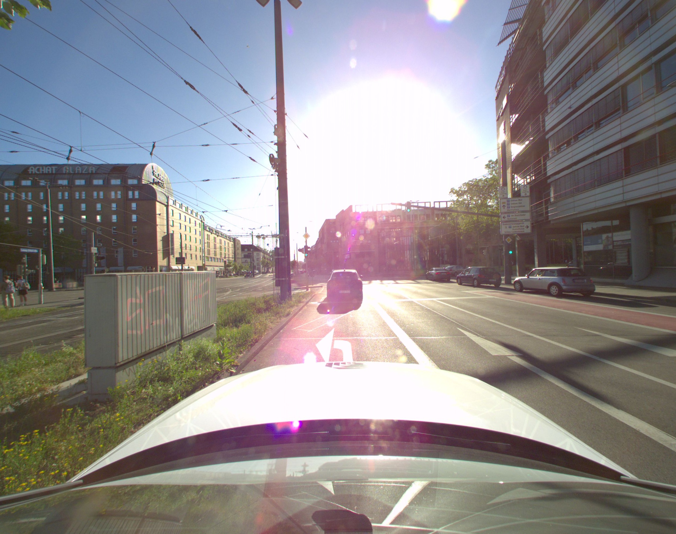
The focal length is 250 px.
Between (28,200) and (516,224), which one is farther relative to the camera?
(28,200)

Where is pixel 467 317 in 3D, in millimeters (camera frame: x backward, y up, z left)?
(-7439, -1515, -3659)

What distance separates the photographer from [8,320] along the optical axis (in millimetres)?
10294

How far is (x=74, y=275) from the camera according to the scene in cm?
5850

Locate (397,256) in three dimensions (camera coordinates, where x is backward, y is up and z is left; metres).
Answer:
(-78.72, 2.80, -16.91)

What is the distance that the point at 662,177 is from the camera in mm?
11536

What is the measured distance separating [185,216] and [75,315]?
7566 centimetres

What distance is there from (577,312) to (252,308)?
11.0m

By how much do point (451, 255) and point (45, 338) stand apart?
76.0m

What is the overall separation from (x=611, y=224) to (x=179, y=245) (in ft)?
275

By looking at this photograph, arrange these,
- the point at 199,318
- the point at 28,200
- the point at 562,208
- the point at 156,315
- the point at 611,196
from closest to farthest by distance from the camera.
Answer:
the point at 156,315, the point at 199,318, the point at 611,196, the point at 562,208, the point at 28,200

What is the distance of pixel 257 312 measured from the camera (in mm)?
8455

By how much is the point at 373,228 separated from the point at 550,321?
69.0 m

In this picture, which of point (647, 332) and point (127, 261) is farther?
point (127, 261)

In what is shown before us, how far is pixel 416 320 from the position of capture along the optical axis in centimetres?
699

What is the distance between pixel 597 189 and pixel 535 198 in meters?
8.54

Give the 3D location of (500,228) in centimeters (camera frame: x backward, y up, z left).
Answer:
(-2032, 297, -1267)

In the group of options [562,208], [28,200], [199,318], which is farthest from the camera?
[28,200]

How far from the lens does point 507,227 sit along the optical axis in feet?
66.2

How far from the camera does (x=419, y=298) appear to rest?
39.8 feet

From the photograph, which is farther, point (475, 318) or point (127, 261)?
point (127, 261)

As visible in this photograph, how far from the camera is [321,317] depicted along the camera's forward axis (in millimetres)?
7865

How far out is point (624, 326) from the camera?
6091 mm
